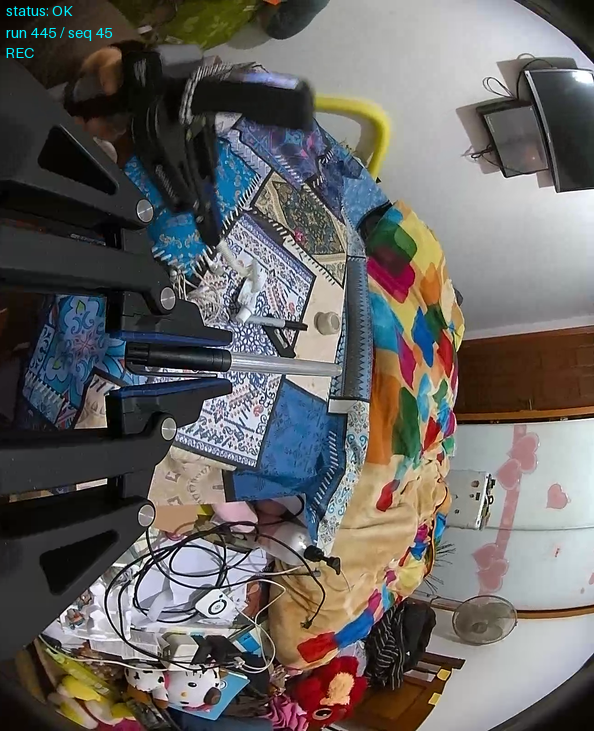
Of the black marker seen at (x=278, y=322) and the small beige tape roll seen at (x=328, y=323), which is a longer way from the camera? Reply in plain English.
In this photo, of the black marker seen at (x=278, y=322) and the small beige tape roll seen at (x=328, y=323), the more distant one is the small beige tape roll.
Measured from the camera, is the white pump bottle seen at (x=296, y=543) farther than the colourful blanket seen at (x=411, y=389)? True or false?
false
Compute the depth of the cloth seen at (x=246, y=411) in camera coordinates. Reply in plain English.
In camera coordinates, the cloth seen at (x=246, y=411) has a depth of 34.1cm.
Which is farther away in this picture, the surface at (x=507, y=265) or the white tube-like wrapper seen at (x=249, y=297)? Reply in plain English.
In this photo, of the surface at (x=507, y=265) and the white tube-like wrapper seen at (x=249, y=297), the more distant one is the surface at (x=507, y=265).
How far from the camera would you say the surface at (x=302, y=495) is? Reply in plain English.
The range from the camera to the surface at (x=302, y=495) is 36.4cm.
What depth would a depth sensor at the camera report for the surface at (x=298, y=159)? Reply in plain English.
Along the camera's viewing axis, the surface at (x=298, y=159) is 44.6cm out.
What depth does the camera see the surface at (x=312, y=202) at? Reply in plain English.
In camera coordinates, the surface at (x=312, y=202) has a depth of 49.3cm.
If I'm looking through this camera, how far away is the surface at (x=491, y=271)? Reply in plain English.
The picture puts the surface at (x=491, y=271) at a depth of 159.7cm.
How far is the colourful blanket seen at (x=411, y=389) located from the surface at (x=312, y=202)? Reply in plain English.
The distance separating the colourful blanket seen at (x=411, y=389) and the surface at (x=312, y=202) is roughly 44.7cm.
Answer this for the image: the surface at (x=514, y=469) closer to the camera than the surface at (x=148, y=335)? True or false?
false
